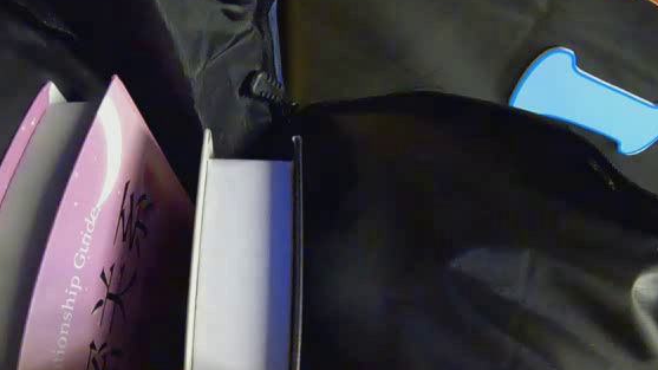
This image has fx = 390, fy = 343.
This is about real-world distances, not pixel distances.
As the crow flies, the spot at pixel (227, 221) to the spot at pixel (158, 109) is 3 inches.
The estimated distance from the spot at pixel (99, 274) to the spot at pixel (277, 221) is 2 inches.
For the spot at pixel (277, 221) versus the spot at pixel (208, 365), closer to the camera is the spot at pixel (208, 365).
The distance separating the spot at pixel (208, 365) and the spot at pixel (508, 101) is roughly 23 inches.
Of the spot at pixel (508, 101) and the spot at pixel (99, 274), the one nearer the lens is the spot at pixel (99, 274).
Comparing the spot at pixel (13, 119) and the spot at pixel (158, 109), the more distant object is the spot at pixel (158, 109).
